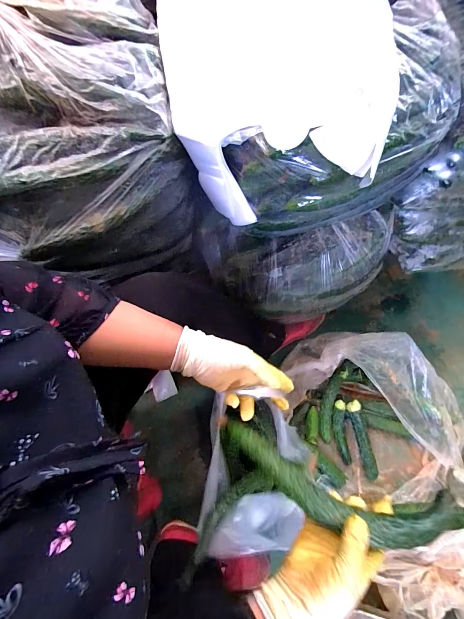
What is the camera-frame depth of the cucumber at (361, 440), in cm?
68.8
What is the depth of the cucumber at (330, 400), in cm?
72.5
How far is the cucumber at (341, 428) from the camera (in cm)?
71.0
